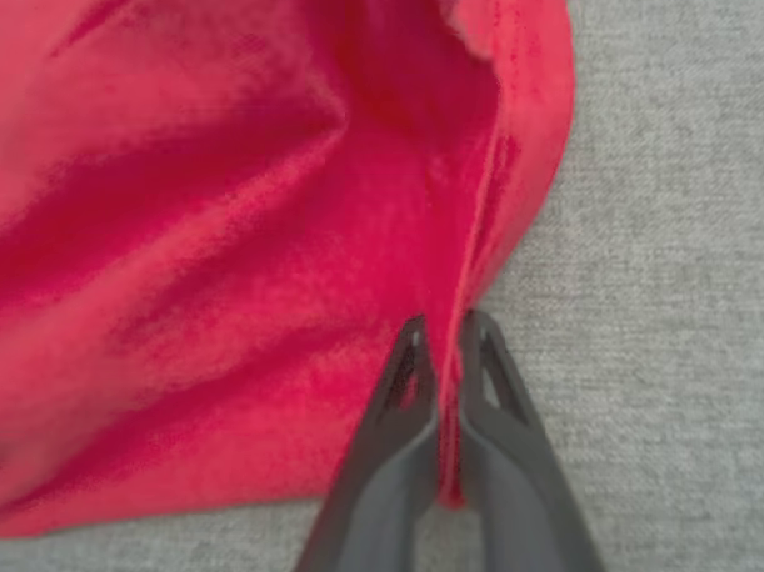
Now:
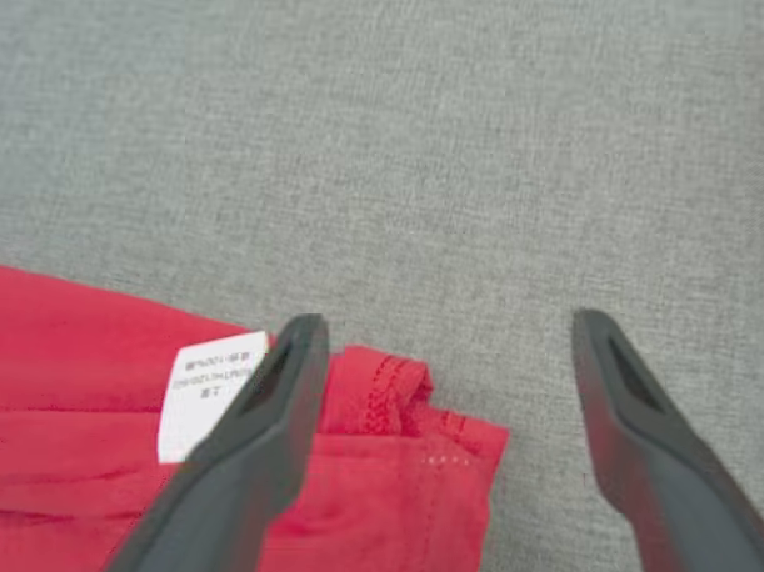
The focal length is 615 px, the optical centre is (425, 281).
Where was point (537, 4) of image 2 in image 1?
out of view
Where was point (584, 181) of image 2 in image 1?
out of view
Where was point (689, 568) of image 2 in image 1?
on the gripper
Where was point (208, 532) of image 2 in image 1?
on the gripper
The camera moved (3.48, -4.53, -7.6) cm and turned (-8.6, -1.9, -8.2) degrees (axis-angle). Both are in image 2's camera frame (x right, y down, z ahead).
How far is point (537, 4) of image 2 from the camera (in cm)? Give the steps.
In image 1: out of view, so can't triangulate
Estimated depth: about 22.8 cm
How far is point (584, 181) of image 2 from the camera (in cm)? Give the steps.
In image 1: out of view, so can't triangulate
Estimated depth: about 19.9 cm
